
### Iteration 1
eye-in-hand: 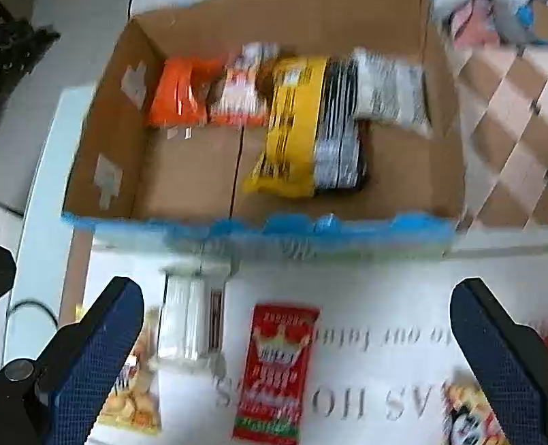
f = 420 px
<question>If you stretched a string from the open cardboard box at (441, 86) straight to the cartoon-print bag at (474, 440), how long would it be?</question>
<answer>0.341 m</answer>

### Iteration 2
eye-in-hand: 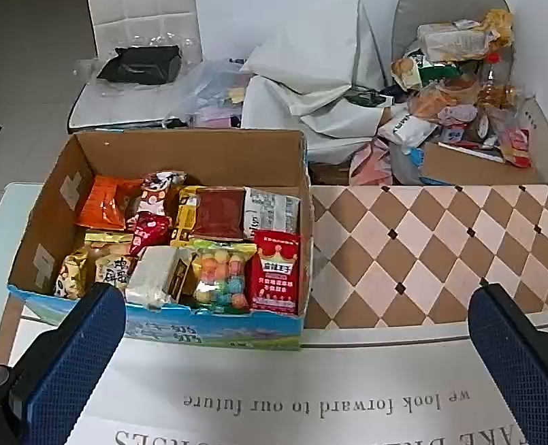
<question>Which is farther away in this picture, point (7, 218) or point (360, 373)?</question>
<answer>point (7, 218)</answer>
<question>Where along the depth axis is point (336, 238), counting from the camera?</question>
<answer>0.624 m</answer>
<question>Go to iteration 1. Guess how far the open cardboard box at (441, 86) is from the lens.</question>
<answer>0.366 m</answer>
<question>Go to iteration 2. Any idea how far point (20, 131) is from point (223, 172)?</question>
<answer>1.932 m</answer>
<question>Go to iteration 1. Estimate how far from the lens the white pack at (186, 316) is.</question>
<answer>0.441 m</answer>
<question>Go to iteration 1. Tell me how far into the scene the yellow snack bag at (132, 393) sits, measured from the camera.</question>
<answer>0.431 m</answer>
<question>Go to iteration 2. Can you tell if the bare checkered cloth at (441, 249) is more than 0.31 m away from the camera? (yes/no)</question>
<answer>yes</answer>
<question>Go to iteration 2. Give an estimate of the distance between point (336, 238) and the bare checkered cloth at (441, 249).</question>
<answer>0.162 m</answer>
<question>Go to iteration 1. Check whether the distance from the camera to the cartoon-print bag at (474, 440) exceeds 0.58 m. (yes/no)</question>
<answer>no</answer>
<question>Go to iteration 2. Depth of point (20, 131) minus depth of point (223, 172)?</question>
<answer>1.341 m</answer>
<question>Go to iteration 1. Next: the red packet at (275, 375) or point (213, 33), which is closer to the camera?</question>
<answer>the red packet at (275, 375)</answer>
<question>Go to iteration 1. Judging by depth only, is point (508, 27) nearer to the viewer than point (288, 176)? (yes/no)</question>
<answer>no</answer>
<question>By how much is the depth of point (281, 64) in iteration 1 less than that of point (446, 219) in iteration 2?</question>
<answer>0.154 m</answer>
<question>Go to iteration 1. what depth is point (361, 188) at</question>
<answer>0.435 m</answer>
